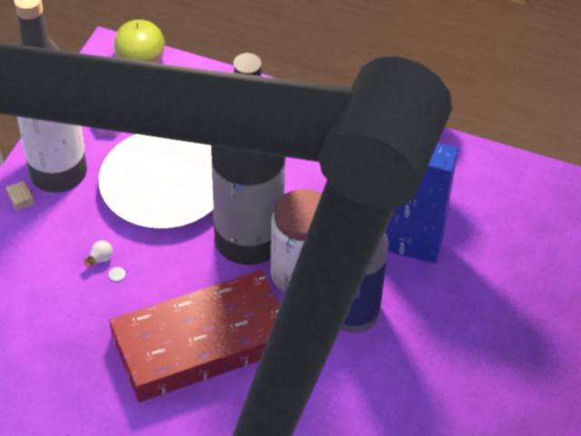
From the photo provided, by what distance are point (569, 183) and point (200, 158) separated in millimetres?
489

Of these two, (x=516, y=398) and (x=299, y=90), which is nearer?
(x=299, y=90)

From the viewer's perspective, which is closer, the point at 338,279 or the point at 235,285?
the point at 338,279

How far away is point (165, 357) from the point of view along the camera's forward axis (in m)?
1.55

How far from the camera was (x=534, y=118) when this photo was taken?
3.12 meters

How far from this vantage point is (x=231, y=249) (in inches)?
65.40

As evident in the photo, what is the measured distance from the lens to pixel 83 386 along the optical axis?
1565 mm

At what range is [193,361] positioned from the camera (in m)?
1.55

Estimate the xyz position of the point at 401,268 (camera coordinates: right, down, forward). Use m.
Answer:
(0.139, 0.063, 1.680)

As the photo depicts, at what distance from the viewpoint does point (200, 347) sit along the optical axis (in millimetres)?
1558

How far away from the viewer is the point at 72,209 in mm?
1729

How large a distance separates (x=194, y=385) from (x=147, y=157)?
1.163 feet

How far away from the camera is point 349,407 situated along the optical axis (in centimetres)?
155.4

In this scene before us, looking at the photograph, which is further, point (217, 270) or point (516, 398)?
point (217, 270)

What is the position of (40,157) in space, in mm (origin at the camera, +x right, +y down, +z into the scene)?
(-315, -76, 1693)

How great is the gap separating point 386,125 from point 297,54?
2441 millimetres

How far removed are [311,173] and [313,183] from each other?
16 mm
